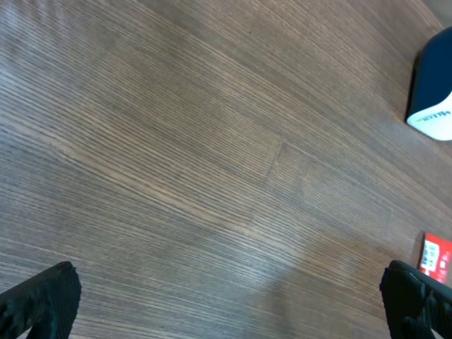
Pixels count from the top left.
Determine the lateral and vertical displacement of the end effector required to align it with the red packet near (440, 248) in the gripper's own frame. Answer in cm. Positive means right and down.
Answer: (27.0, 19.2)
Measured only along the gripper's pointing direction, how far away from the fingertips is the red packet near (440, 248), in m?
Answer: 0.239
